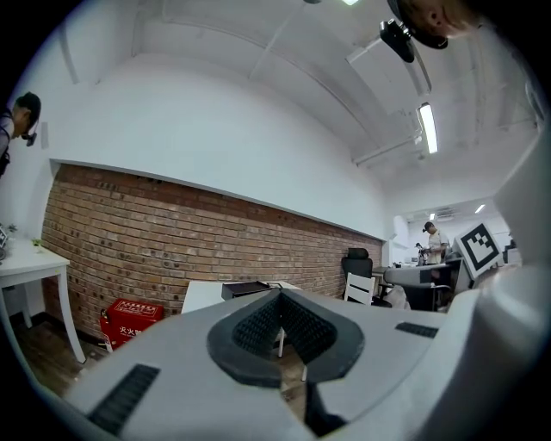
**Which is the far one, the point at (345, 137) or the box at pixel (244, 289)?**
the point at (345, 137)

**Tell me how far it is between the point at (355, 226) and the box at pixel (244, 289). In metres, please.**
1.83 m

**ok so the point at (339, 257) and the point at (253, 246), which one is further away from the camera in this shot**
the point at (339, 257)

